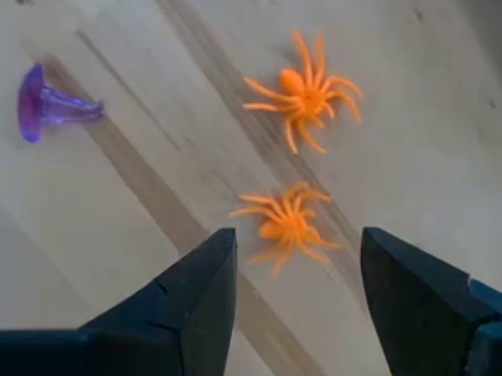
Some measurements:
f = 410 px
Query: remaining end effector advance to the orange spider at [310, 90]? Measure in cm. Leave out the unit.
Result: 2.7
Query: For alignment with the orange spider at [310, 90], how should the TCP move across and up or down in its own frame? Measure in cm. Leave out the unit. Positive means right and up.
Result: 0.2, 3.6
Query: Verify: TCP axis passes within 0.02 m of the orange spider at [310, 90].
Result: nope
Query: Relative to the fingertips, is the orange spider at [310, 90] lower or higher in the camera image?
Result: higher
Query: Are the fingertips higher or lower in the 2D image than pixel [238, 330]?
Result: higher
